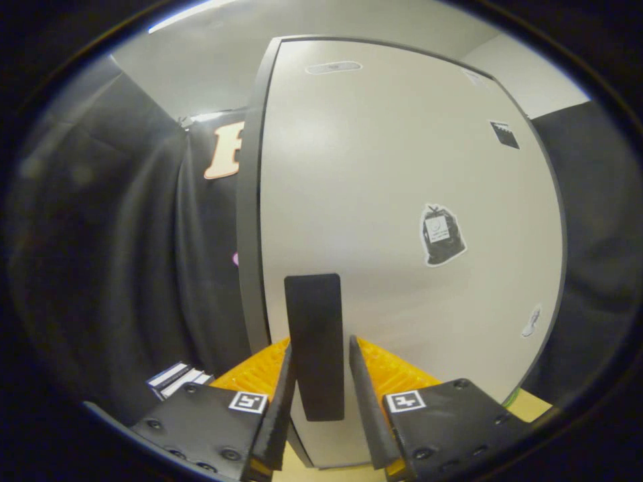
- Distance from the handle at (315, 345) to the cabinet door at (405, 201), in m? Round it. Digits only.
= 0.13
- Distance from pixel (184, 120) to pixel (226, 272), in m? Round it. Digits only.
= 0.93
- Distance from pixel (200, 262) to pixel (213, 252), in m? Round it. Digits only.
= 0.07
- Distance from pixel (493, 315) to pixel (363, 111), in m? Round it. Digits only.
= 0.25
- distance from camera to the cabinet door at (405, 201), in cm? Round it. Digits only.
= 15
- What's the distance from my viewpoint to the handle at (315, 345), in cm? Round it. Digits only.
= 12
